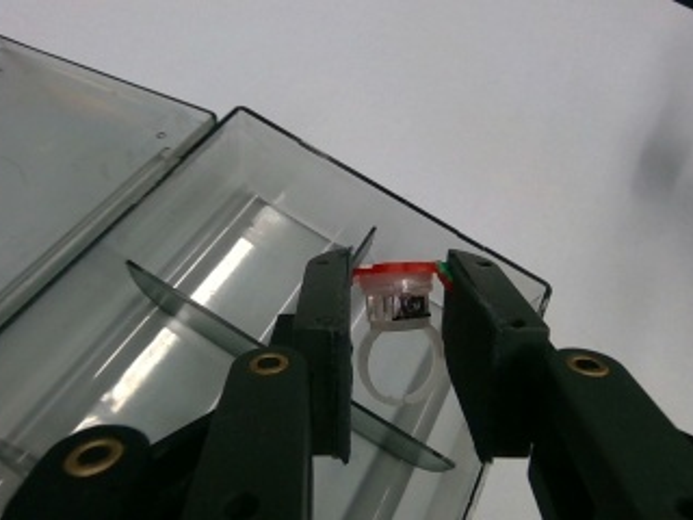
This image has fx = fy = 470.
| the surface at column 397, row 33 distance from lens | 272 millimeters. |
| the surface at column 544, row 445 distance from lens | 71 millimeters. |
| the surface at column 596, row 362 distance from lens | 70 millimeters. |
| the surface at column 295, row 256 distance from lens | 190 millimeters. |
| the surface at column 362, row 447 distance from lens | 159 millimeters. |
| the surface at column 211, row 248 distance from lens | 184 millimeters. |
